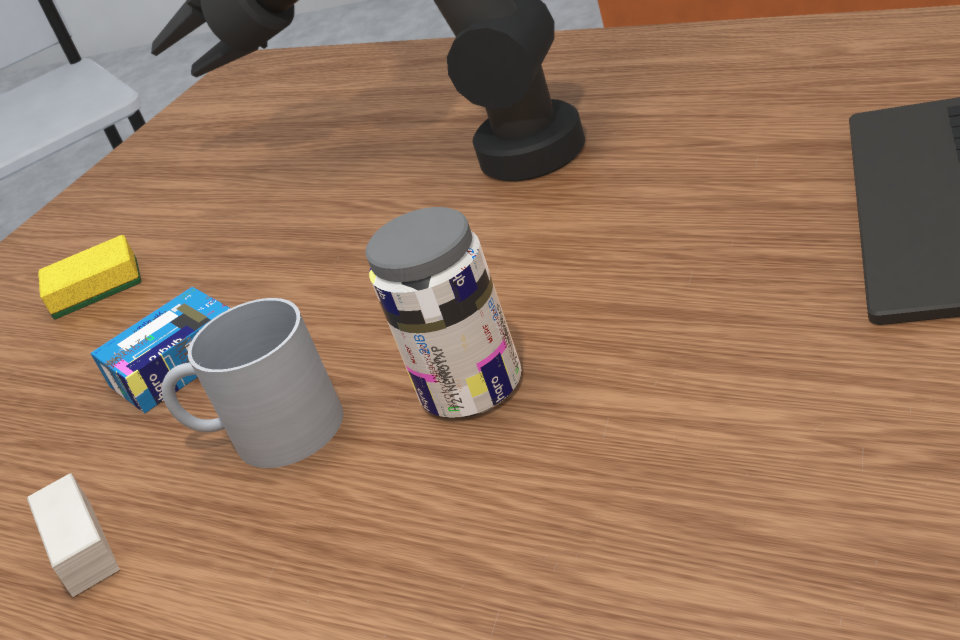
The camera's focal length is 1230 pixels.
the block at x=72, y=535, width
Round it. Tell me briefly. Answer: 4cm, roughly.
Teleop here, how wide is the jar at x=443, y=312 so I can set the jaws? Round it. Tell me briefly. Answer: Roughly 8cm.
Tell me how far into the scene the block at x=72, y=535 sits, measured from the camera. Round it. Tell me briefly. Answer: That's 89cm.
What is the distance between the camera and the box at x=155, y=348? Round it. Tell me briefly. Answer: Around 106cm.
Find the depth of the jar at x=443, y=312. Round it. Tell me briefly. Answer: Approximately 87cm.
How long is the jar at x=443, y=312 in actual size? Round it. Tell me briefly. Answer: Around 16cm, longest side.
